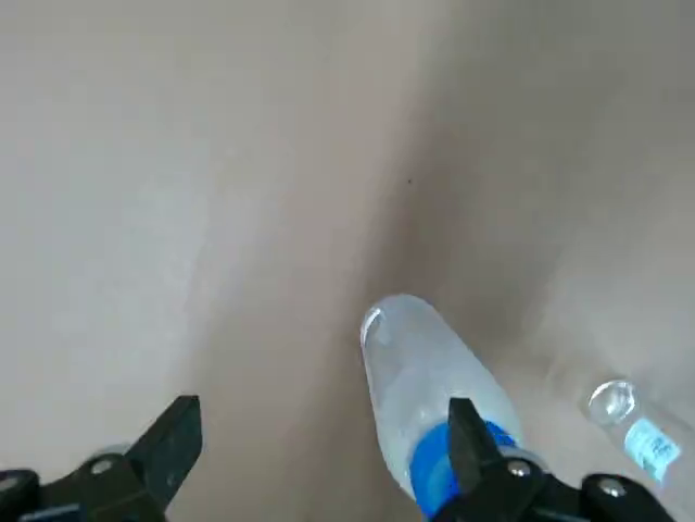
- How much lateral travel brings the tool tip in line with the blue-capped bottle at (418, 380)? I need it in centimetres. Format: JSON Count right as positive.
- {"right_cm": 4.6}
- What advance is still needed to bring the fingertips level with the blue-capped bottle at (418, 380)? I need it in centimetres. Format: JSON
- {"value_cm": 8.0}
